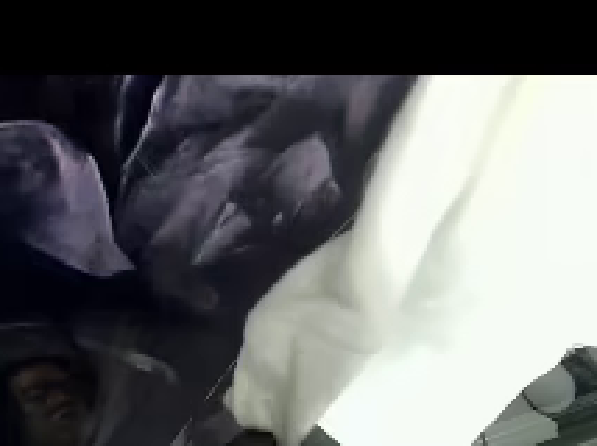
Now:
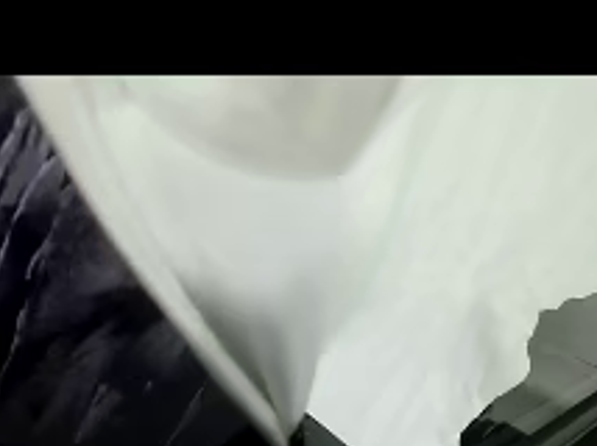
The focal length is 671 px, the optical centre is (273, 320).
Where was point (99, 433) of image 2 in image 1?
[219, 260]
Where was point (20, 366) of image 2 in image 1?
[150, 158]
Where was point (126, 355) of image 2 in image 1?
[260, 175]
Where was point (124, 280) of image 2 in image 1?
[269, 80]
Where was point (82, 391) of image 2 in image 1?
[208, 205]
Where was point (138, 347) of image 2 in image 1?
[273, 168]
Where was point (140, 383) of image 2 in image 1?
[269, 212]
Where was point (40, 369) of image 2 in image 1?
[169, 166]
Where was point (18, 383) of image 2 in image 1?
[145, 177]
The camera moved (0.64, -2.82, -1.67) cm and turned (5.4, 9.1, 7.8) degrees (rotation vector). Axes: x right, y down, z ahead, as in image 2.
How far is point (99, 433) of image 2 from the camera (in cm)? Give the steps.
In image 1: (219, 260)
Lens distortion: small
Corrected for the turn = (219, 260) rotated by (-5.4, -9.1, -7.8) degrees = (106, 338)
Shift in y = 338 - 433 = -95 px
Pixels from centre = 338 - 320 = 18 px
Depth = (focal length * move down - pixels from centre * move ahead) / shift = (671 * (-2.82) - 18 * (-1.67)) / (-95) = (-1892.22 - (-30.06)) / (-95) = -1862.16 / (-95) = 19.6 cm
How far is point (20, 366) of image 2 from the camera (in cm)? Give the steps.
In image 1: (150, 158)
Lens distortion: small
Corrected for the turn = (150, 158) rotated by (-5.4, -9.1, -7.8) degrees = (21, 244)
Shift in y = 244 - 366 = -122 px
Pixels from centre = 244 - 320 = -76 px
Depth = (focal length * move down - pixels from centre * move ahead) / shift = (671 * (-2.82) - (-76) * (-1.67)) / (-122) = (-1892.22 - 126.92) / (-122) = -2019.14 / (-122) = 16.6 cm
